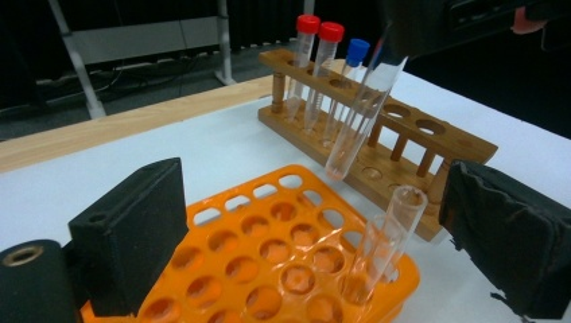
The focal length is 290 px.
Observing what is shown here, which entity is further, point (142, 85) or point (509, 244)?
point (142, 85)

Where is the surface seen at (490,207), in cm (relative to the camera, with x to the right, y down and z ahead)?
(5.1, 1.1, 7.1)

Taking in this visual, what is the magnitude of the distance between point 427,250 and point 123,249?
235 millimetres

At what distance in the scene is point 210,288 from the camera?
154 millimetres

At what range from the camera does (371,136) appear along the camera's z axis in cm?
31.0

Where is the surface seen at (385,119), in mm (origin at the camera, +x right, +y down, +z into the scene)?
(80, -34, 231)

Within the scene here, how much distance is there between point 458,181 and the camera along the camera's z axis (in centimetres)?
8.2

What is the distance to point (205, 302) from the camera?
0.15 meters

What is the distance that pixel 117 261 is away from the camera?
0.06m

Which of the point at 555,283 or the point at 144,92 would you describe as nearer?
the point at 555,283

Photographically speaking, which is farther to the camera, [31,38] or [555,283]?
[31,38]

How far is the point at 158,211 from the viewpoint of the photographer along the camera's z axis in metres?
0.08

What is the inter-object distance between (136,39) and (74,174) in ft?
4.68

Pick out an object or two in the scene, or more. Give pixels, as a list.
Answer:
- wooden rack (406, 151)

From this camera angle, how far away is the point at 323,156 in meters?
0.30

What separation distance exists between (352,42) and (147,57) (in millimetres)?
2013

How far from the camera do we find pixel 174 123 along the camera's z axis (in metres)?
0.36

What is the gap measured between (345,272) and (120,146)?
10.77 inches
